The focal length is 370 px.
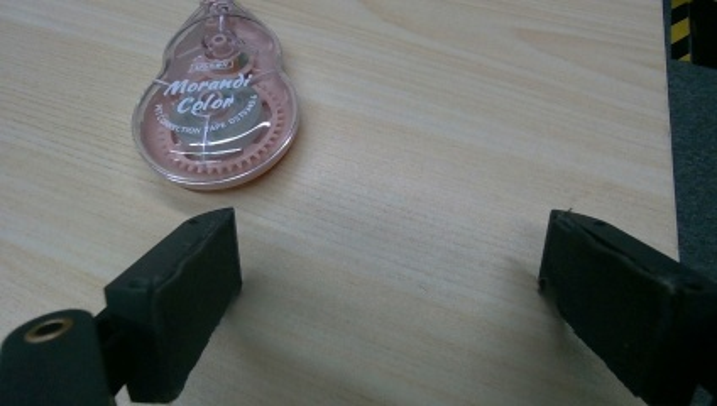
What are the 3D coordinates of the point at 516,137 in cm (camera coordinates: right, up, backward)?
(5.5, 2.2, -12.6)

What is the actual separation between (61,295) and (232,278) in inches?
2.19

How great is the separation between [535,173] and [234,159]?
0.313 feet

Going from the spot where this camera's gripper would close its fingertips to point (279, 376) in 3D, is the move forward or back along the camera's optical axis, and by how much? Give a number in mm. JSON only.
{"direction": "back", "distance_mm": 22}

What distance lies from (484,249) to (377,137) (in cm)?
5.1

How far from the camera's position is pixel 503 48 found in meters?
0.148

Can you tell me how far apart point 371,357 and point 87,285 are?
81 mm

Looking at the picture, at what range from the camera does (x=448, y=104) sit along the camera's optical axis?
0.134 meters

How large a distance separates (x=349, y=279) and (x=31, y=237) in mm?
95

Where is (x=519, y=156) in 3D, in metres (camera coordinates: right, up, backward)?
(0.054, 0.015, -0.123)

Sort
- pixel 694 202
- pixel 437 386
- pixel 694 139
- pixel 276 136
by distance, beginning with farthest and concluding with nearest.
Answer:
1. pixel 694 139
2. pixel 694 202
3. pixel 276 136
4. pixel 437 386

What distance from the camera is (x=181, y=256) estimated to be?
65 mm

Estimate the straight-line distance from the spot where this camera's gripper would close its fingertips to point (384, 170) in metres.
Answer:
0.019

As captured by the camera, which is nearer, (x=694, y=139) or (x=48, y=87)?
(x=48, y=87)

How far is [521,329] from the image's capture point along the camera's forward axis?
0.316ft

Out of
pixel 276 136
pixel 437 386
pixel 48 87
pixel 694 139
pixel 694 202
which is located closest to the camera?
pixel 437 386

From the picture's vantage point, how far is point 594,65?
14.4cm

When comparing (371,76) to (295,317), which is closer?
(295,317)

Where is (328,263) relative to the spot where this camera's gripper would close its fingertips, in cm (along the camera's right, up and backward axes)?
(-1.7, -1.1, 0.8)

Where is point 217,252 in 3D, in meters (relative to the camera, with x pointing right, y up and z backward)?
(-0.029, -0.010, -0.075)

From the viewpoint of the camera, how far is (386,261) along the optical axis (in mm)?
105

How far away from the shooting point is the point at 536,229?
11.0 centimetres

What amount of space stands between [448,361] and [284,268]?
50 millimetres

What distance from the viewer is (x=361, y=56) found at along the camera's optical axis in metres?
0.145

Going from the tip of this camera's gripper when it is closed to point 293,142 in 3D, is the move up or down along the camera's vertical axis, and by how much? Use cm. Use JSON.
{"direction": "up", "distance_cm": 2.7}

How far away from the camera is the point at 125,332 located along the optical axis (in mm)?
58
